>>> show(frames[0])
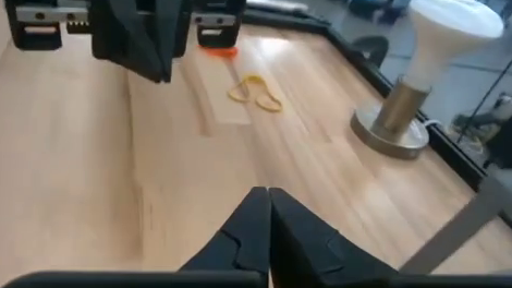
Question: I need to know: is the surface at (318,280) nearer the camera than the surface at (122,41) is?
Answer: Yep.

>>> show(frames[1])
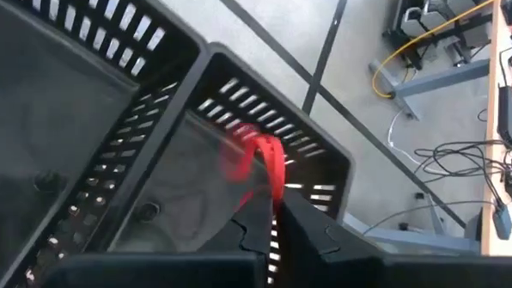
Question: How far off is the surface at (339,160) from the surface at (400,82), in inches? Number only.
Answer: 95.8

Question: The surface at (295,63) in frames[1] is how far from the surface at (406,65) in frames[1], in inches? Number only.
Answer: 51.1

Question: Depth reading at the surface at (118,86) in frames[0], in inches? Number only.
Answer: 15.5

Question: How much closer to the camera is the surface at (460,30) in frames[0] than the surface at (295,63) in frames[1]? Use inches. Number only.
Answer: 49.6

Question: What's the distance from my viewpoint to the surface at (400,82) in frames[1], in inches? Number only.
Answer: 89.5

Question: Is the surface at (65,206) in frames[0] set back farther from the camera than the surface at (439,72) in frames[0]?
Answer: Nope.

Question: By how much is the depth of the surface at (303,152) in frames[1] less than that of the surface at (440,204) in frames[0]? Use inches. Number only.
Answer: 8.2

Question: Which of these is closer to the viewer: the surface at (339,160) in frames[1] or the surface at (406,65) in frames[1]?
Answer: surface at (339,160) in frames[1]

